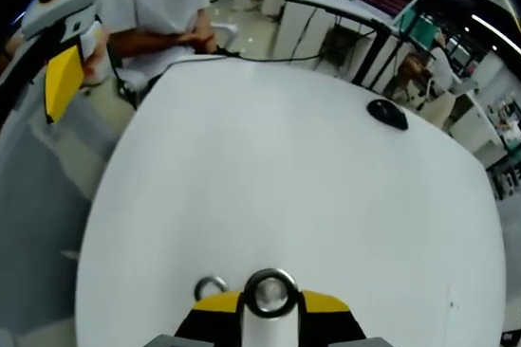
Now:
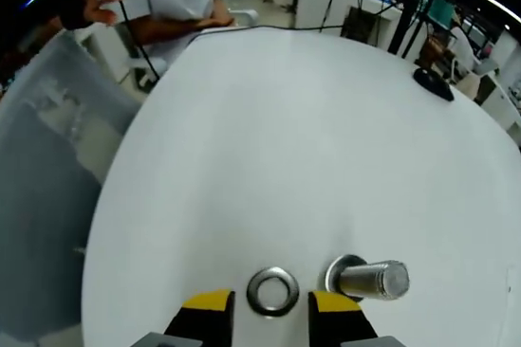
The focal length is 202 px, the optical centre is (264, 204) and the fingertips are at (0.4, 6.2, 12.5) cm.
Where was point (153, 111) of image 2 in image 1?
[137, 133]
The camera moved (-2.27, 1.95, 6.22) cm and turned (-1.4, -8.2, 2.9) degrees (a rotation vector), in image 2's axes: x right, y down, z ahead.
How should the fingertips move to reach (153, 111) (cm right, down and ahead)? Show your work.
In image 1: (137, 133)
Lens distortion: too large to triangulate
Depth ≈ 19.0 cm
Right of the camera ≈ -12.9 cm
Down from the camera ≈ -10.8 cm
From the fingertips = (right, down, depth) - fingertips = (-12.9, -10.8, 19.0) - (0.4, 6.2, 12.5) = (-13.3, -17.0, 6.5) cm
Would the fingertips close on that exact spot? no
